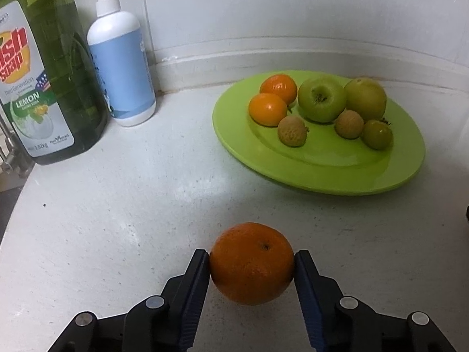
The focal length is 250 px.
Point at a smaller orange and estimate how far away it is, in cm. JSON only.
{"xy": [266, 108], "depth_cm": 22.3}
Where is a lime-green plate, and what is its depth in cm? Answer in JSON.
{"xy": [331, 164], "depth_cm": 20.2}
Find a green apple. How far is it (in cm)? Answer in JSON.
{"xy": [322, 97], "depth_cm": 21.8}
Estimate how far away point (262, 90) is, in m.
0.245
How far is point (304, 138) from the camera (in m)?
0.209
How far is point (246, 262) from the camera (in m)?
0.103
